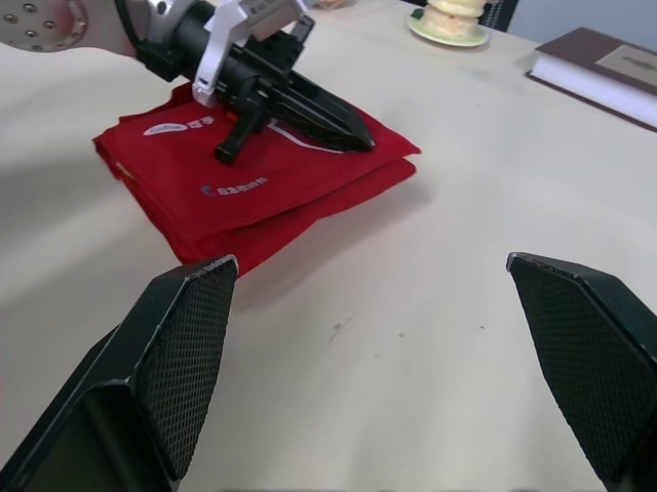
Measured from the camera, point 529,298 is 9.4 centimetres away.
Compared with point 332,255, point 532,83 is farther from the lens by 25.3 centimetres.
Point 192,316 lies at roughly 7.4 centimetres from the camera.
